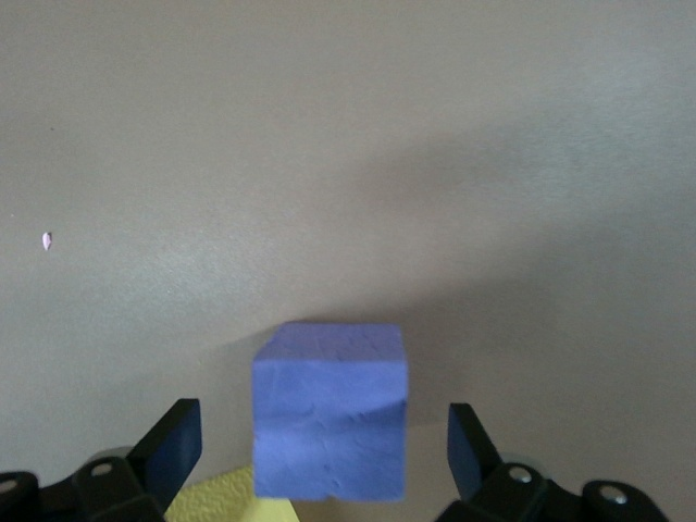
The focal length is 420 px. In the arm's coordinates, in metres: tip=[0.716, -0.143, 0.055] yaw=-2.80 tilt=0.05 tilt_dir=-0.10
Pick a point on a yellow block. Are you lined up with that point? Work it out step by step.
Yellow block: at (223, 499)
Spot straight below the gripper: (325, 424)
Error right in the image ≈ -0.054 m
Error up in the image ≈ -0.053 m
Image right, in the arm's axes = (cos(yaw), sin(yaw)) = (cos(-2.80), sin(-2.80)) = (-0.942, -0.335)
Image up, in the arm's axes = (-sin(yaw), cos(yaw)) = (0.335, -0.942)
Move = error right * image right + error up * image up = -0.054 * (-0.942, -0.335) + (-0.053) * (0.335, -0.942) = (0.033, 0.068) m
Goal = tip + move = (0.716, -0.143) + (0.033, 0.068) = (0.749, -0.075) m
Length of the move = sqrt(0.033^2 + 0.068^2) = 0.076 m
Lined up (within 0.02 m)? 0.076 >= 0.02, so no
